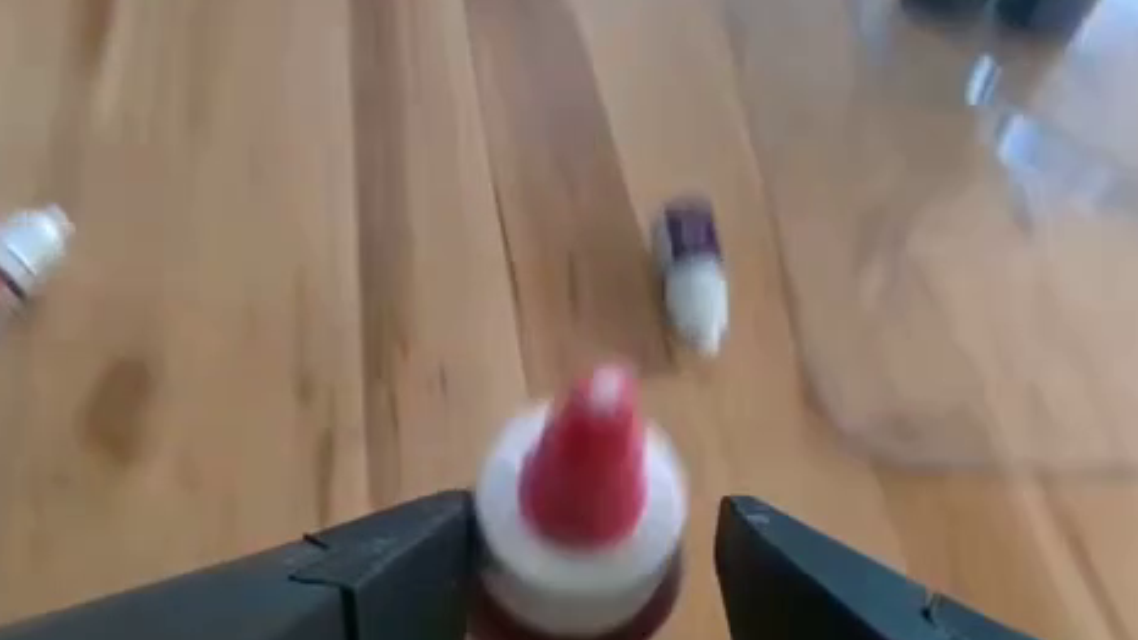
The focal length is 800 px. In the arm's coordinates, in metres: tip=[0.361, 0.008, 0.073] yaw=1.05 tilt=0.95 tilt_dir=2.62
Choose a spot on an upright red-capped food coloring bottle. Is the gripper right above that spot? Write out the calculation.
Upright red-capped food coloring bottle: at (577, 523)
Spot straight below the gripper: (606, 526)
Error right in the image ~ -0.004 m
Error up in the image ~ -0.007 m
Image right, in the arm's axes = (cos(yaw), sin(yaw)) = (cos(1.05), sin(1.05)) = (0.498, 0.867)
Image up, in the arm's axes = (-sin(yaw), cos(yaw)) = (-0.867, 0.498)
Move = error right * image right + error up * image up = -0.004 * (0.498, 0.867) + (-0.007) * (-0.867, 0.498) = (0.004, -0.007) m
Goal = tip + move = (0.361, 0.008) + (0.004, -0.007) = (0.365, 0.001) m
Length of the move = sqrt(0.004**2 + (-0.007)**2) = 0.008 m
Lined up (within 0.02 m)? 0.008 < 0.02, so yes
